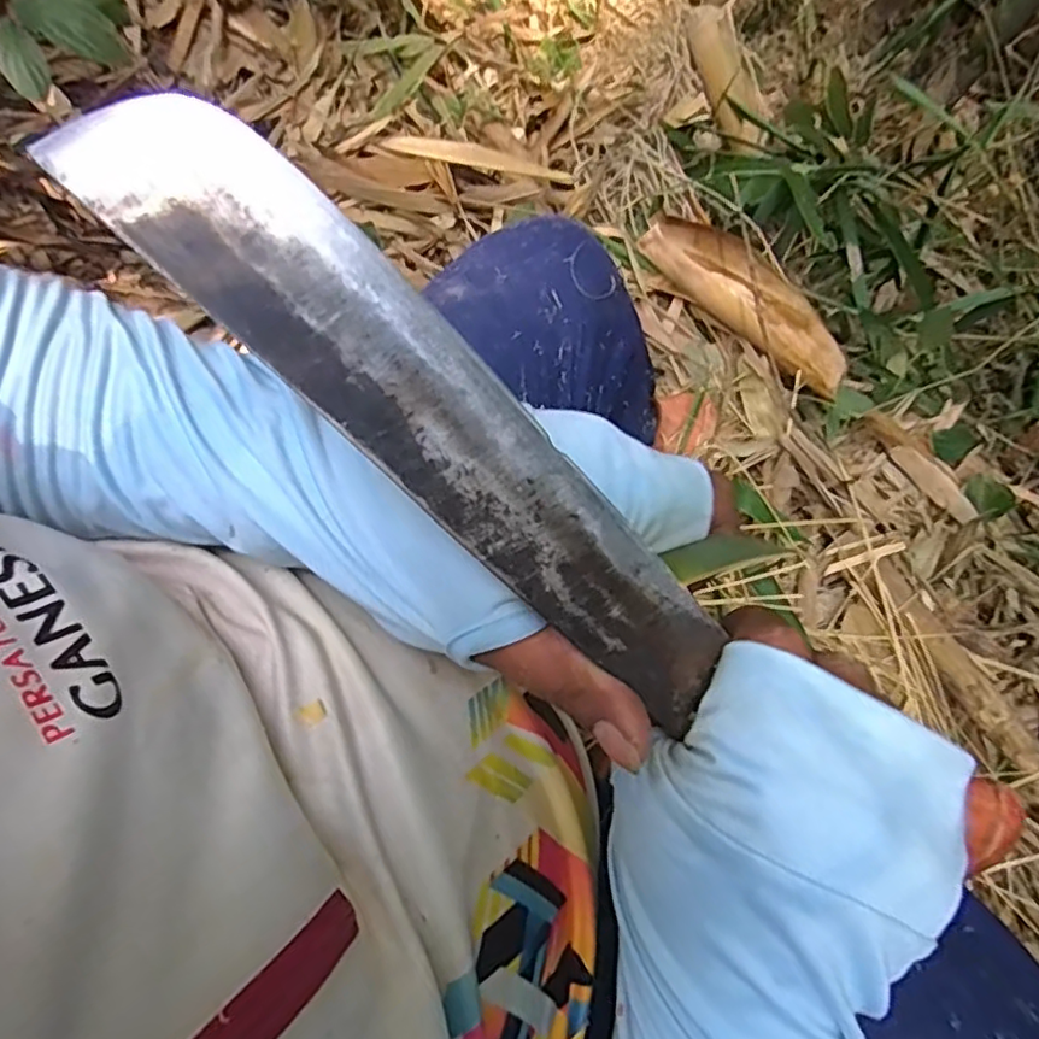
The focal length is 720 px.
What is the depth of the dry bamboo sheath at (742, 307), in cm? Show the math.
Edge pixels: (653, 222), (847, 369)
Real size ≈ 34.1 cm
Size in the image = √((847 − 653)² + (369 − 222)²) = 243 px
Distance from the camera = focal length × real size ÷ size in the image = 720 × 34.1 ÷ 243 = 101.0 cm
